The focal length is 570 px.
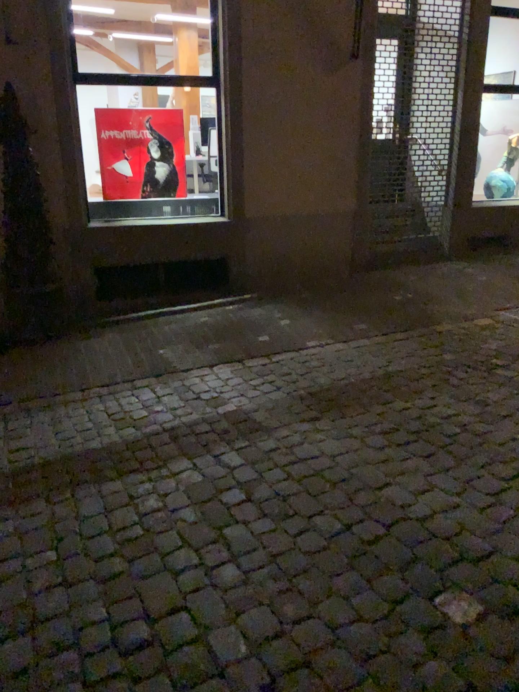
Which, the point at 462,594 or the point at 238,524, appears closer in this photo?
the point at 462,594

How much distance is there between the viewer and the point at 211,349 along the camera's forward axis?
4.90 m

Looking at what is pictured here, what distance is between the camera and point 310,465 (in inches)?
114

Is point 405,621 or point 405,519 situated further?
point 405,519

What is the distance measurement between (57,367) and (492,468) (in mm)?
3421

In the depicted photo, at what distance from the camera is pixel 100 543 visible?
2.38 m

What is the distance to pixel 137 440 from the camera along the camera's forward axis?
11.0 feet

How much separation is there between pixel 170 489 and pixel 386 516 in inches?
40.6

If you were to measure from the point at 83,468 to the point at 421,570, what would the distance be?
184 centimetres

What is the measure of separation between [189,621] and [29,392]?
2.84 metres

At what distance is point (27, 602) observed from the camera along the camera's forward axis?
81.5 inches

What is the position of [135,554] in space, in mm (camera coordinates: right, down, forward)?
(-491, 860, 2287)

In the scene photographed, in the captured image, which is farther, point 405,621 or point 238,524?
point 238,524

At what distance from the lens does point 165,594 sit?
204 cm

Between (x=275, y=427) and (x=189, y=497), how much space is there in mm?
836

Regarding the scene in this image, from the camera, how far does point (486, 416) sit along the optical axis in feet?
10.6

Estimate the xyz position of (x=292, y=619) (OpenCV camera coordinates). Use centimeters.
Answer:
(11, 92, 187)

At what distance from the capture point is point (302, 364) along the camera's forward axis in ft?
14.4

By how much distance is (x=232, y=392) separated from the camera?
3.97 m

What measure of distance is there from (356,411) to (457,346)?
141 centimetres

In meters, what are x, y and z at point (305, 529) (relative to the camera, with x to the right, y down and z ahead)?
(0.19, 0.79, 2.36)
